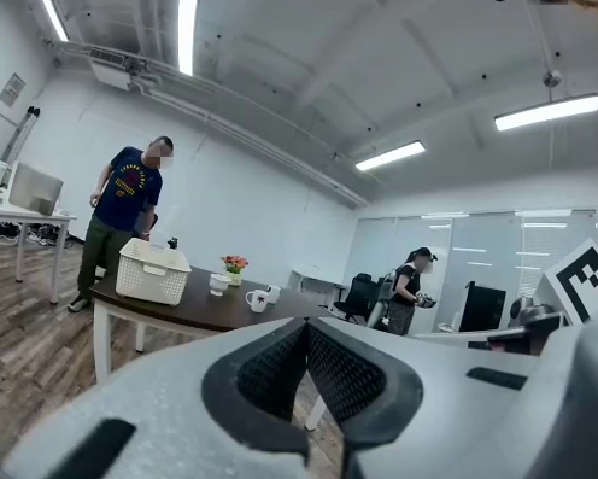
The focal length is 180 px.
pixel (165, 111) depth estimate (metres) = 2.48
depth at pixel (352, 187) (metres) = 4.20
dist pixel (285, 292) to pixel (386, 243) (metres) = 2.72
